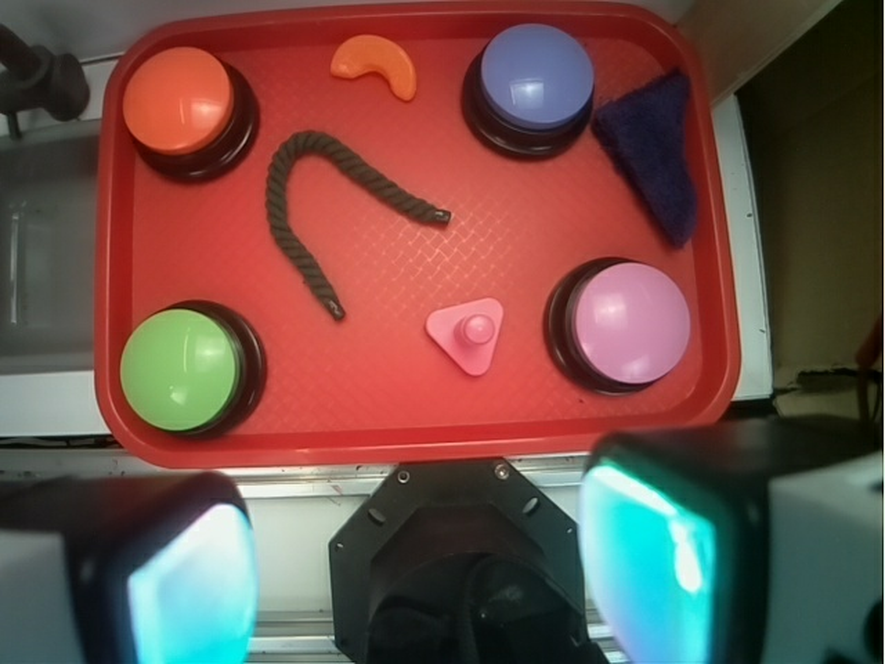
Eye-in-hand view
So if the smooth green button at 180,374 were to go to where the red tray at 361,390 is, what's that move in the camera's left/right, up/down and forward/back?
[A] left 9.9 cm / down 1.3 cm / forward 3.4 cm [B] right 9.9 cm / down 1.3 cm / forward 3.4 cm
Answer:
[B] right 9.9 cm / down 1.3 cm / forward 3.4 cm
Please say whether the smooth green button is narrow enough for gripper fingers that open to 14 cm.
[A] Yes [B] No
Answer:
[A] Yes
